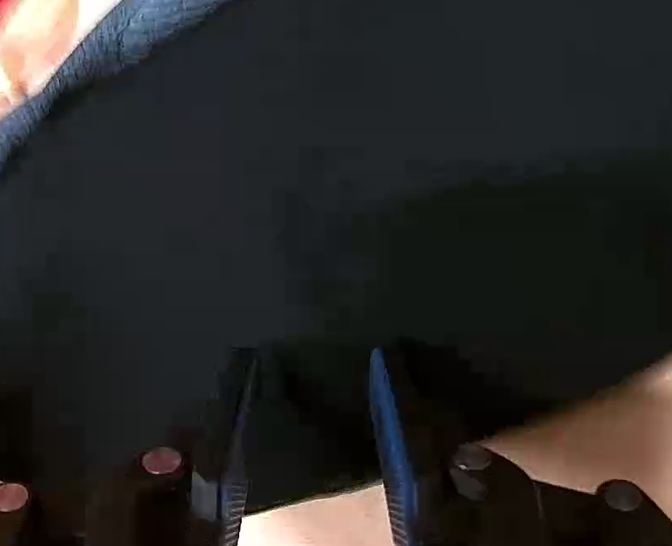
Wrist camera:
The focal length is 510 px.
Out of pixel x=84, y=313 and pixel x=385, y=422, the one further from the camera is pixel x=84, y=313.
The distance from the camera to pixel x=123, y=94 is 0.178 m.
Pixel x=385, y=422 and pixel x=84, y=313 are 0.138 m apart.
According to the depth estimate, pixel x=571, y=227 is 0.116 m from the camera.
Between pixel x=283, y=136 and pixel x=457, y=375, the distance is 0.084 m.
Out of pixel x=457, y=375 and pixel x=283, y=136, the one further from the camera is pixel x=283, y=136.
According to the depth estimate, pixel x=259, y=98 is 0.152 m from the camera.
